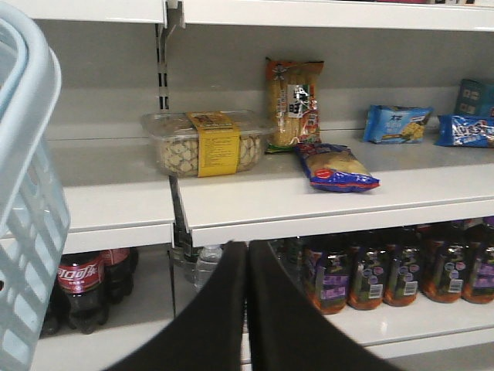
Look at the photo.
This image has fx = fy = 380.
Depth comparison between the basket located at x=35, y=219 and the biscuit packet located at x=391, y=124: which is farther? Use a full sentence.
Comparing how far the basket located at x=35, y=219 and the biscuit packet located at x=391, y=124 are from the camera, the farther is the biscuit packet.

